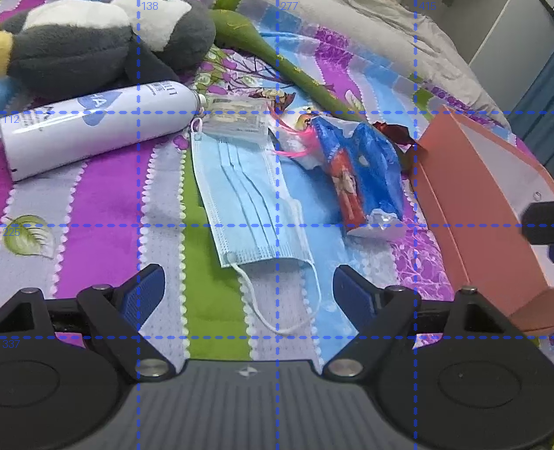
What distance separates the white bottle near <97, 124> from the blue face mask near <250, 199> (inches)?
6.1
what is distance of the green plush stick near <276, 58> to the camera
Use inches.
19.1
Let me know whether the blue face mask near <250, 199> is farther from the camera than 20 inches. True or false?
false
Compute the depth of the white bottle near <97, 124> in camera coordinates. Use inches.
9.8
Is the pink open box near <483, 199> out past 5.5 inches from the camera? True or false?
true
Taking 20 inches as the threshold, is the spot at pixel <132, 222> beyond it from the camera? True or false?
false
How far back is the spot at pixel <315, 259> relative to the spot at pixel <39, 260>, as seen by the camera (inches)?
4.1
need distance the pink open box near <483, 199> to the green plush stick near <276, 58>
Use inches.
14.8
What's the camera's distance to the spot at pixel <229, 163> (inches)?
13.2
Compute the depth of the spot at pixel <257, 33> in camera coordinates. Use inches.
19.8
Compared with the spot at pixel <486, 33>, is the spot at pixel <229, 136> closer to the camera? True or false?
true
